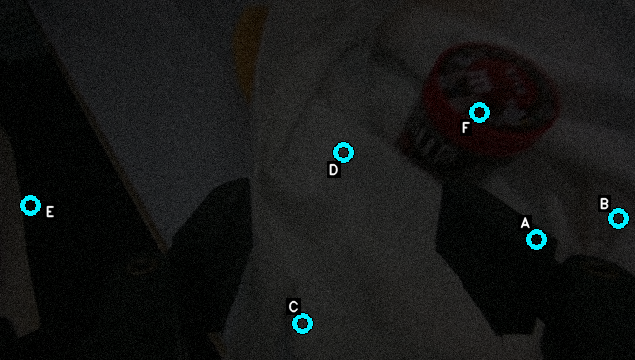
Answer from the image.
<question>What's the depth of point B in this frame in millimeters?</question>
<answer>~179 millimeters</answer>
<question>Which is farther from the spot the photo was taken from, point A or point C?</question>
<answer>point C</answer>
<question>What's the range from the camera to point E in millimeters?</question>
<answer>~265 millimeters</answer>
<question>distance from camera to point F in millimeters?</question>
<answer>~150 millimeters</answer>
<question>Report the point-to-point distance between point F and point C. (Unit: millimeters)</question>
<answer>~129 millimeters</answer>
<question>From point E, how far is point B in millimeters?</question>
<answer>~412 millimeters</answer>
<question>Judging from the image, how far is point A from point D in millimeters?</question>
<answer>~121 millimeters</answer>
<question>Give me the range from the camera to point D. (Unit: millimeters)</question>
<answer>~181 millimeters</answer>
